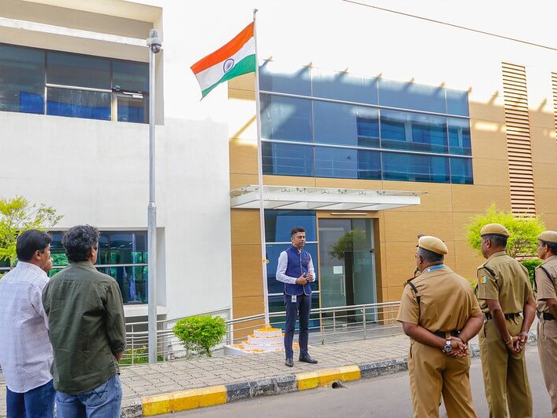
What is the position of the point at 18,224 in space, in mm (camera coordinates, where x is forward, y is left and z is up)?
(9762, 5010, -302)

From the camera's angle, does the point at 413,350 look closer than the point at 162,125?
Yes

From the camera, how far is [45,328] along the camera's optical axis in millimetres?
4003

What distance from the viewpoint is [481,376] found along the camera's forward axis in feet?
24.0

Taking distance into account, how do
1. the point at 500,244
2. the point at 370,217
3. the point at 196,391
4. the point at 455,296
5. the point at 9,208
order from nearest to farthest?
the point at 455,296
the point at 500,244
the point at 196,391
the point at 9,208
the point at 370,217

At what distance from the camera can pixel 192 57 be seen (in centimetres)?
1348

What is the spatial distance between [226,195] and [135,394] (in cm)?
745

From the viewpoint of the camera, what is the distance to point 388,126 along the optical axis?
633 inches

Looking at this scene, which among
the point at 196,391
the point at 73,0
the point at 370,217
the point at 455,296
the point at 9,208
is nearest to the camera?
the point at 455,296

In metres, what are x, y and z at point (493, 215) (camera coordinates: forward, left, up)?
(15.44, -6.69, -0.19)

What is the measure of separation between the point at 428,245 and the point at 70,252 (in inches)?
105

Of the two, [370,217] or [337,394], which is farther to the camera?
[370,217]

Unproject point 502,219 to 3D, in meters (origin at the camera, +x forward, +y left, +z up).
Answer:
(14.89, -6.73, -0.33)

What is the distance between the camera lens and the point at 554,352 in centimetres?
482

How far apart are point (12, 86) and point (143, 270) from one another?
5.71m

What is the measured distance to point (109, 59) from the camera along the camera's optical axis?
13840mm

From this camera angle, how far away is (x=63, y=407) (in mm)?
3479

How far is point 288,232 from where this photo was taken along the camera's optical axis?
14.2m

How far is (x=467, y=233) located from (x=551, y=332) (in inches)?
467

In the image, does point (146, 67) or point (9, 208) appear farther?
point (146, 67)

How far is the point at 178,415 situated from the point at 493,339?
3.83m

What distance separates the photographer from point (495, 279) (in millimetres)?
4679

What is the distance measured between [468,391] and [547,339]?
5.42 ft
